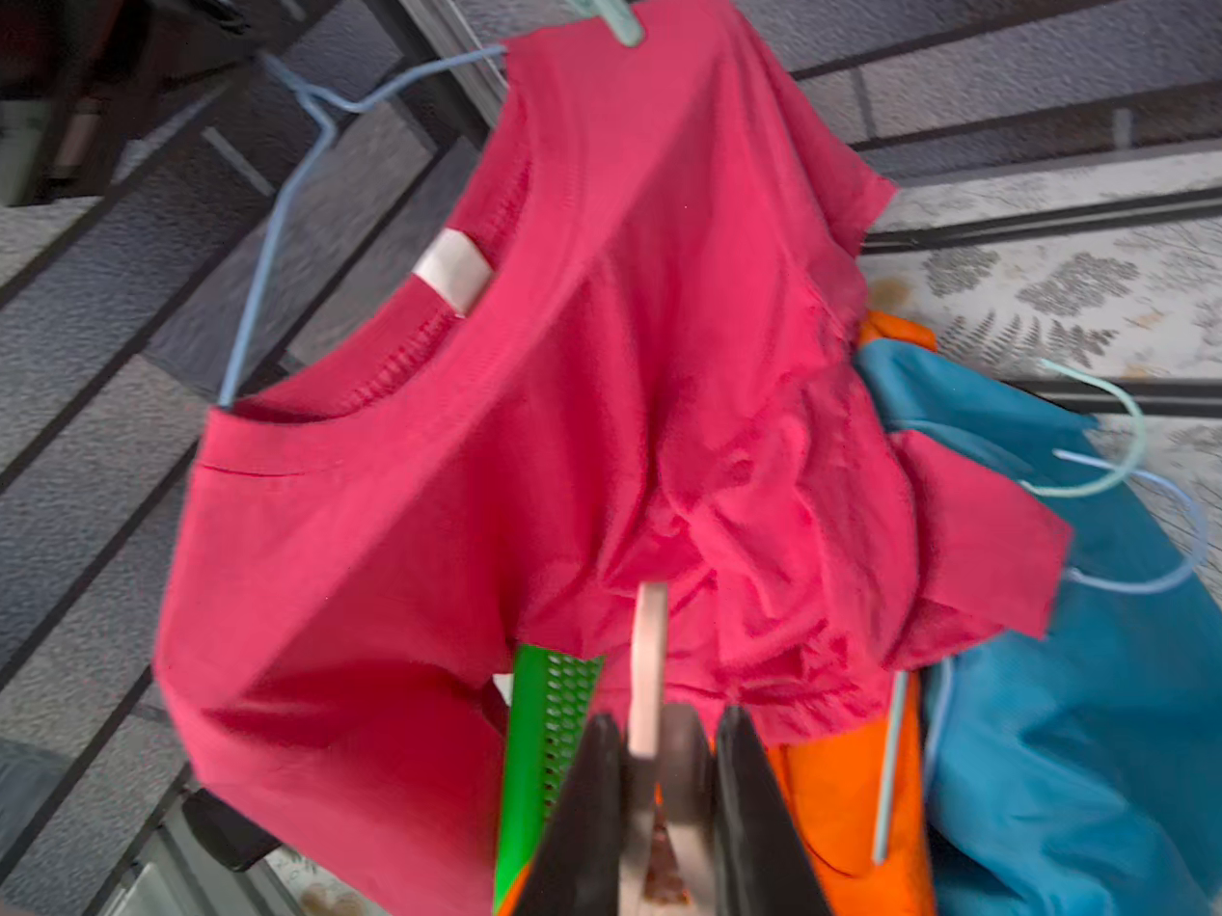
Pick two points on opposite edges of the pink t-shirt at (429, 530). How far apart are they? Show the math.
Actual size ≈ 36.5 cm
Edges: (157, 681), (865, 290)
Apparent size = √((865 − 157)² + (681 − 290)²) = 809 px
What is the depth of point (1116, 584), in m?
0.27
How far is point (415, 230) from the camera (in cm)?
77.3
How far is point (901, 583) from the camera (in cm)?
27.3
